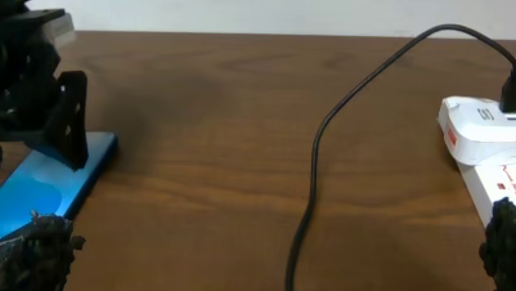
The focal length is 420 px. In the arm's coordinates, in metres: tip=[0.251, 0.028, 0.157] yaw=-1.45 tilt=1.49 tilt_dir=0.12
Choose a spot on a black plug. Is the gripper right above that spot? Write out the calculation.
Black plug: pixel (515, 89)
Going straight down, the gripper lands: below the picture
Error right in the picture ≈ 0.191 m
Error up in the picture ≈ 0.223 m
Picture right, in the arm's axes = (cos(yaw), sin(yaw)) = (cos(-1.45), sin(-1.45)) = (0.121, -0.993)
Picture up, in the arm's axes = (-sin(yaw), cos(yaw)) = (0.993, 0.121)
Move = error right × picture right + error up × picture up = 0.191 × (0.121, -0.993) + 0.223 × (0.993, 0.121) = (0.245, -0.163) m
New position = tip + move = (0.251, 0.028) + (0.245, -0.163) = (0.496, -0.135) m
Distance to move = √(0.245² + (-0.163)²) = 0.294 m
Lined up (within 0.02 m)? 0.294 ≥ 0.02, so no
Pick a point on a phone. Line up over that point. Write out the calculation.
Phone: pixel (45, 189)
Going straight down, the gripper lands: below the picture
Error right in the picture ≈ -0.186 m
Error up in the picture ≈ 0.193 m
Picture right, in the arm's axes = (cos(yaw), sin(yaw)) = (cos(-1.45), sin(-1.45)) = (0.121, -0.993)
Picture up, in the arm's axes = (-sin(yaw), cos(yaw)) = (0.993, 0.121)
Move = error right × picture right + error up × picture up = -0.186 × (0.121, -0.993) + 0.193 × (0.993, 0.121) = (0.169, 0.208) m
New position = tip + move = (0.251, 0.028) + (0.169, 0.208) = (0.420, 0.236) m
Distance to move = √(0.169² + 0.208²) = 0.268 m
Lined up already (within 0.02 m)? 0.268 ≥ 0.02, so no
